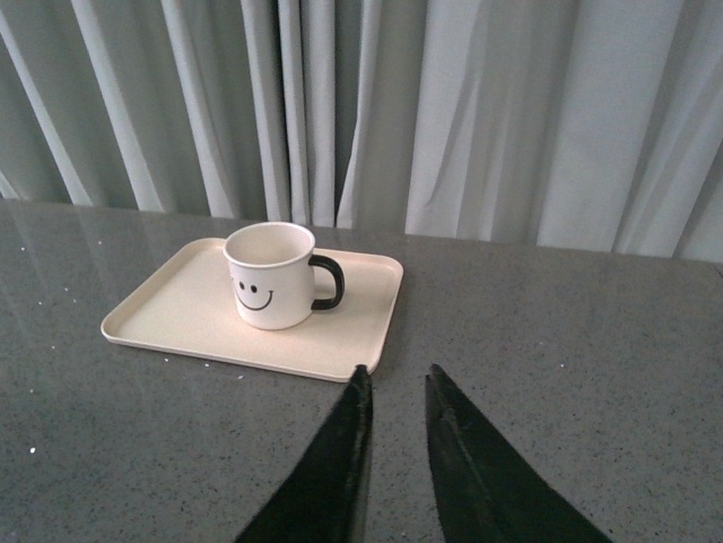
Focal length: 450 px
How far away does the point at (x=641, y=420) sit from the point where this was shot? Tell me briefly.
Around 38.7 centimetres.
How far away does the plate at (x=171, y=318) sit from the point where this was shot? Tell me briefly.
Around 50.9 centimetres.
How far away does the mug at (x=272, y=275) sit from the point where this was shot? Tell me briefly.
Around 43.9 centimetres.
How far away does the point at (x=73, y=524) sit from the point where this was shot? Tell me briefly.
Around 31.2 centimetres.
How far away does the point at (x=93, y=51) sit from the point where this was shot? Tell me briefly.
Around 61.5 centimetres.
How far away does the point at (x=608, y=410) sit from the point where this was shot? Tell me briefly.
Around 39.7 centimetres.
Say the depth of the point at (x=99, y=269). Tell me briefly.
60.1 centimetres, roughly.
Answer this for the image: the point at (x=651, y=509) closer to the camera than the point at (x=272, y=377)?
Yes
